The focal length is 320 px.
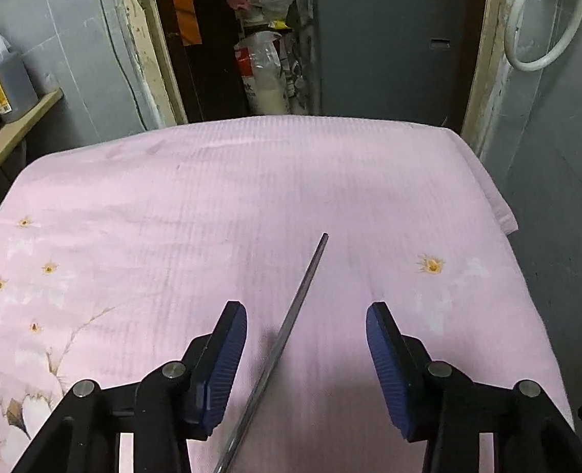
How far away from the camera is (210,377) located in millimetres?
78

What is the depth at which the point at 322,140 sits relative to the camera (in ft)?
0.795

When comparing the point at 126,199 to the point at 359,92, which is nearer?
the point at 126,199

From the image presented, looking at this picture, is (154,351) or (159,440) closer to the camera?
(159,440)

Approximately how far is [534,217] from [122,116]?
0.965 meters

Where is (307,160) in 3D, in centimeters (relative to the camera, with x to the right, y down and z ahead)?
(1.2, -5.6, 23.0)

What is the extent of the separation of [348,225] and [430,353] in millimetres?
92

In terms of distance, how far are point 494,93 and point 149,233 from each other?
699 mm

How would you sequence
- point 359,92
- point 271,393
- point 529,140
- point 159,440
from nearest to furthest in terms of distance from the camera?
point 159,440, point 271,393, point 529,140, point 359,92

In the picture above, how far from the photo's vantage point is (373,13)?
70.3 cm

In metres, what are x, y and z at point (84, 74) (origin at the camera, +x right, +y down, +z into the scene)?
(-0.430, -0.329, 0.486)

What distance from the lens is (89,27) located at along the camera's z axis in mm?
413

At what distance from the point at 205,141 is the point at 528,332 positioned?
0.888 ft

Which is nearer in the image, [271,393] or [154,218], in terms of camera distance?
[271,393]

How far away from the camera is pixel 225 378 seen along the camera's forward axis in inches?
3.50

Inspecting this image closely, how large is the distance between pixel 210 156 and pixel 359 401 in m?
0.199

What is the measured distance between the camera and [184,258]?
18.8 centimetres

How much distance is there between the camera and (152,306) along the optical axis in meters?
0.170

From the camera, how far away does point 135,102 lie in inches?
22.08

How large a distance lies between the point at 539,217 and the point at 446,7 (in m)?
0.659

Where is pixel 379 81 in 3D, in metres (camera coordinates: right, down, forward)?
(0.274, -0.484, 0.879)

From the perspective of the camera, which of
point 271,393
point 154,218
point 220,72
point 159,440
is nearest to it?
point 159,440

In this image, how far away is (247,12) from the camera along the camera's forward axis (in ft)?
4.358
